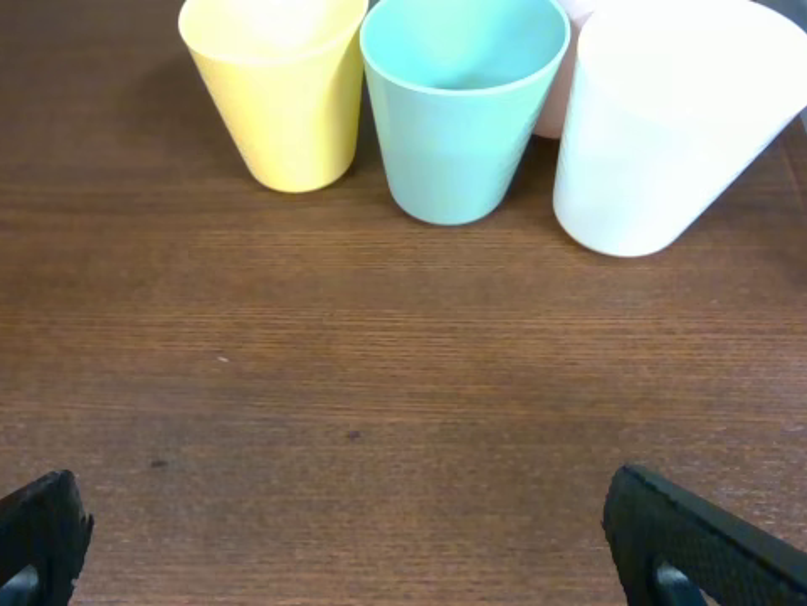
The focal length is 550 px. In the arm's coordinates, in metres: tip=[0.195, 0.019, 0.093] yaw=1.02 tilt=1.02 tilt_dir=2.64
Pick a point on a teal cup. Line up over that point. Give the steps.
Teal cup: pixel (463, 56)
Spot straight below the gripper: (372, 572)
Offset right in the picture ≈ 0.046 m
Offset up in the picture ≈ 0.203 m
Picture right, in the arm's axes = (cos(yaw), sin(yaw)) = (cos(1.02), sin(1.02)) = (0.523, 0.852)
Picture up, in the arm's axes = (-sin(yaw), cos(yaw)) = (-0.852, 0.523)
Move = offset right × picture right + offset up × picture up = 0.046 × (0.523, 0.852) + 0.203 × (-0.852, 0.523) = (-0.149, 0.145) m
Target = tip + move = (0.195, 0.019) + (-0.149, 0.145) = (0.046, 0.164) m
Distance to move = √((-0.149)² + 0.145²) = 0.208 m
Lined up already (within 0.02 m)? 0.208 ≥ 0.02, so no
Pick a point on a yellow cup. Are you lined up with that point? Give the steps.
Yellow cup: pixel (303, 143)
Spot straight below the gripper: (372, 572)
Offset right in the picture ≈ -0.027 m
Offset up in the picture ≈ 0.170 m
Picture right, in the arm's axes = (cos(yaw), sin(yaw)) = (cos(1.02), sin(1.02)) = (0.523, 0.852)
Picture up, in the arm's axes = (-sin(yaw), cos(yaw)) = (-0.852, 0.523)
Move = offset right × picture right + offset up × picture up = -0.027 × (0.523, 0.852) + 0.170 × (-0.852, 0.523) = (-0.159, 0.066) m
Target = tip + move = (0.195, 0.019) + (-0.159, 0.066) = (0.036, 0.085) m
Distance to move = √((-0.159)² + 0.066²) = 0.172 m
Lined up (within 0.02 m)? 0.172 ≥ 0.02, so no
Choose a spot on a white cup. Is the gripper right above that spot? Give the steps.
White cup: pixel (698, 73)
Spot straight below the gripper: (372, 572)
Offset right in the picture ≈ 0.123 m
Offset up in the picture ≈ 0.152 m
Picture right, in the arm's axes = (cos(yaw), sin(yaw)) = (cos(1.02), sin(1.02)) = (0.523, 0.852)
Picture up, in the arm's axes = (-sin(yaw), cos(yaw)) = (-0.852, 0.523)
Move = offset right × picture right + offset up × picture up = 0.123 × (0.523, 0.852) + 0.152 × (-0.852, 0.523) = (-0.065, 0.184) m
Target = tip + move = (0.195, 0.019) + (-0.065, 0.184) = (0.130, 0.203) m
Distance to move = √((-0.065)² + 0.184²) = 0.195 m
Lined up (within 0.02 m)? 0.195 ≥ 0.02, so no
